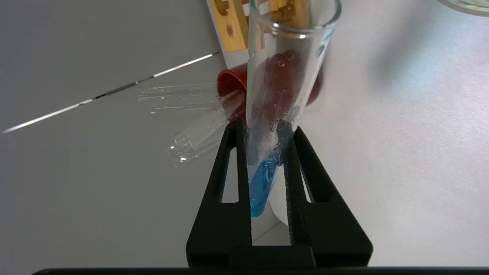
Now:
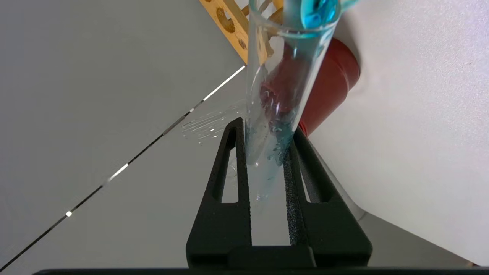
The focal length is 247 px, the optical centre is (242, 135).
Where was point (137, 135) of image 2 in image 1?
[76, 85]
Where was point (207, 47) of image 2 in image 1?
[181, 21]
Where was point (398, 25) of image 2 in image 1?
[361, 65]
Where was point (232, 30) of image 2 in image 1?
[224, 13]
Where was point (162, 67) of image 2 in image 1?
[127, 23]
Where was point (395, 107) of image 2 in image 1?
[336, 133]
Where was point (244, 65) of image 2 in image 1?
[213, 53]
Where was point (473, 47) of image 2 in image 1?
[407, 102]
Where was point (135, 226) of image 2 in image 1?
[41, 185]
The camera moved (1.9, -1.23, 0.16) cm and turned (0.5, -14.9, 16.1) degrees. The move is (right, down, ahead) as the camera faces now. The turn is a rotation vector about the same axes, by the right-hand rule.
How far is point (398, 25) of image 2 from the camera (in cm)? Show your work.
In image 1: (361, 65)
Lens distortion: small
Corrected for the turn = (361, 65) rotated by (-0.5, 14.9, -16.1) degrees = (422, 10)
Disparity in x = 422 - 398 = 24 px
Pixels from centre = 422 - 242 = 180 px
Depth = (focal length * move right - pixels from centre * move ahead) / disparity = (247 * 1.9 - 180 * 0.16) / 24 = (469.3 - 28.8) / 24 = 440.5 / 24 = 18.4 cm
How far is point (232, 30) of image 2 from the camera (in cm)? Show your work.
In image 1: (224, 13)
Lens distortion: small
Corrected for the turn = (224, 13) rotated by (-0.5, 14.9, -16.1) degrees = (255, 17)
Disparity in x = 255 - 232 = 23 px
Pixels from centre = 255 - 242 = 13 px
Depth = (focal length * move right - pixels from centre * move ahead) / disparity = (247 * 1.9 - 13 * 0.16) / 23 = (469.3 - 2.08) / 23 = 467.22 / 23 = 20.3 cm
